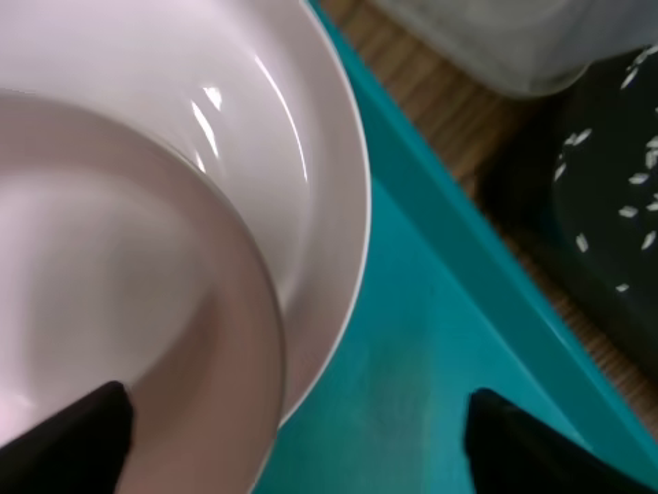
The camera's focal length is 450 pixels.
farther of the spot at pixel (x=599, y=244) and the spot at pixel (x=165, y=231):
the spot at pixel (x=599, y=244)
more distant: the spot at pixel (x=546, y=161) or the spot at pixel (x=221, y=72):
the spot at pixel (x=546, y=161)
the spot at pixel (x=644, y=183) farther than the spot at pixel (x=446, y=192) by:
0.03 metres
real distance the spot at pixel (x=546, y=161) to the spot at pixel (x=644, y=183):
0.05 metres
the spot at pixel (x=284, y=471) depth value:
0.16 metres
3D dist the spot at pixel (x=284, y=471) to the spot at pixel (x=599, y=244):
0.14 metres
